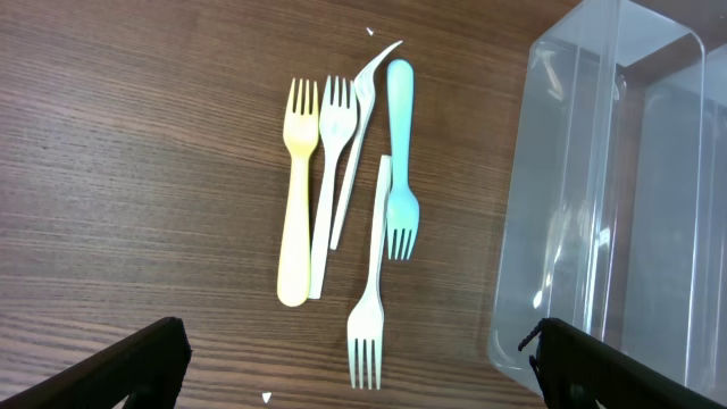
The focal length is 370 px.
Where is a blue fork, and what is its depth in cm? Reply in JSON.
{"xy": [402, 209], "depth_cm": 27.4}
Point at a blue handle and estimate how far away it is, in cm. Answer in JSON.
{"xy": [400, 75], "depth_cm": 29.2}
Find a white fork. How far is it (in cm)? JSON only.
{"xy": [367, 314], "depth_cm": 26.3}
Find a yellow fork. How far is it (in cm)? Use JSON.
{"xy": [301, 117], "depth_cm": 26.9}
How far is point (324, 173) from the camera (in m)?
0.272
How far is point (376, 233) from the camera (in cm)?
27.4
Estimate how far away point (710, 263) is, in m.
0.360
